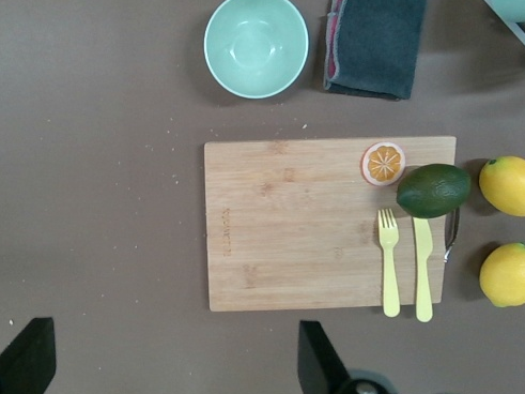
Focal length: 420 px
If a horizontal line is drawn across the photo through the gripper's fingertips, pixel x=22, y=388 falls below it.
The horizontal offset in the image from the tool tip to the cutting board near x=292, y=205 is 13 centimeters right.
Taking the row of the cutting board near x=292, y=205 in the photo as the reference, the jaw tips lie below it.
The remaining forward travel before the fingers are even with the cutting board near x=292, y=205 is 39 centimeters.
